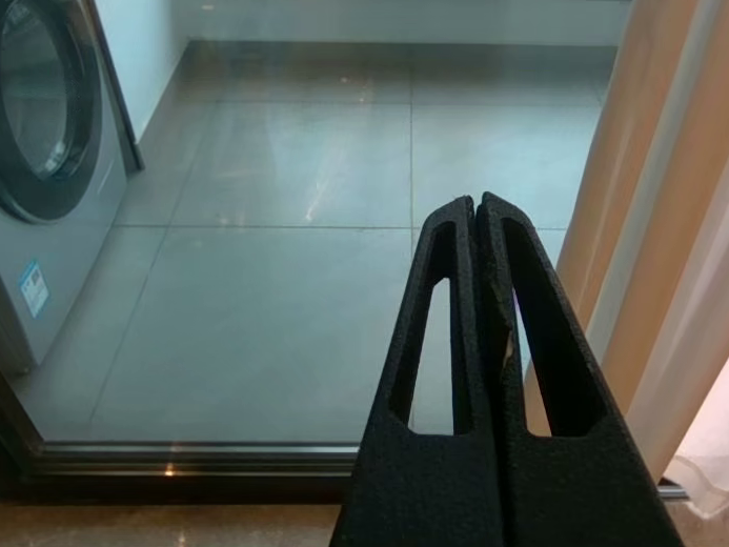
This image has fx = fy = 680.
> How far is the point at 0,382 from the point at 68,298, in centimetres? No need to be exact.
about 36 cm
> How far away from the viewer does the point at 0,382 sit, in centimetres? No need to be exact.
about 106 cm
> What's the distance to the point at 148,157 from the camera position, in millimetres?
about 1795 mm
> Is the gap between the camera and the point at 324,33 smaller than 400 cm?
yes
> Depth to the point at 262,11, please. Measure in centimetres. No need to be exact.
about 202 cm
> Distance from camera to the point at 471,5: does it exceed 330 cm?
no
